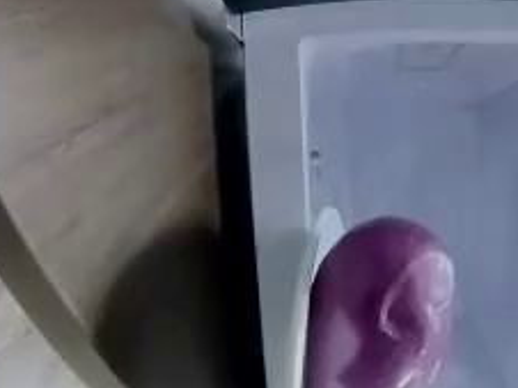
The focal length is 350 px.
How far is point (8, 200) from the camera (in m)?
0.068
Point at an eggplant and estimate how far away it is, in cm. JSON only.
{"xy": [374, 327], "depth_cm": 12.4}
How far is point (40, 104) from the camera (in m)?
0.074
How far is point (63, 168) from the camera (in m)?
0.084
